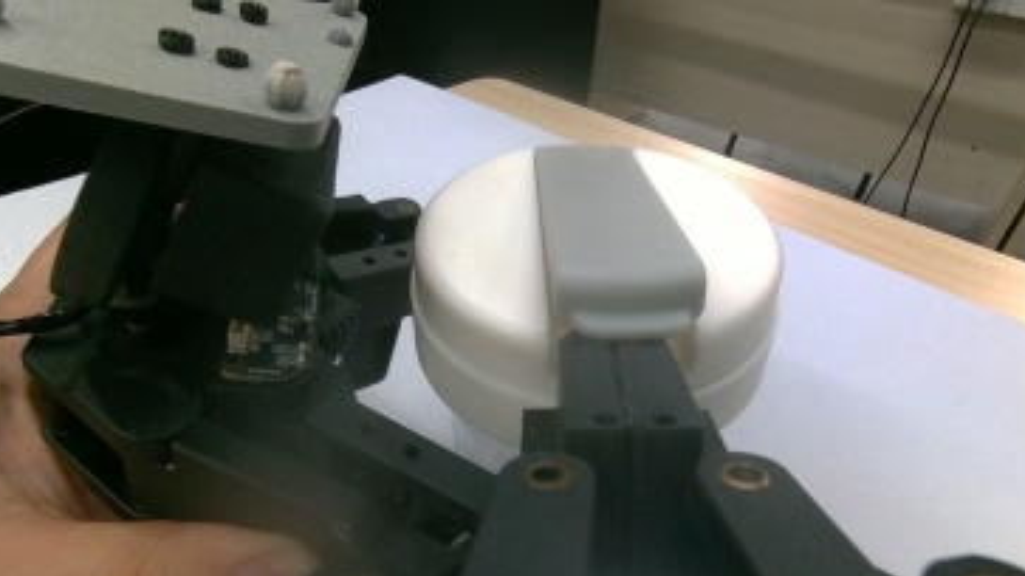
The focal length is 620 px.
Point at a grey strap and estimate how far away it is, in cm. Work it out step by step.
Position in the image: (611, 235)
Opposite edges: (542, 248), (685, 235)
Size in the image = sqrt((685 - 542)^2 + (248 - 235)^2) = 144 px
True size ≈ 2.3 cm
Depth = focal length * true size / size in the image = 620 * 2.3 / 144 = 9.9 cm
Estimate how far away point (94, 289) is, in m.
0.10
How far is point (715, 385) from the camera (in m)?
0.10
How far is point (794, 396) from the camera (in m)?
0.25
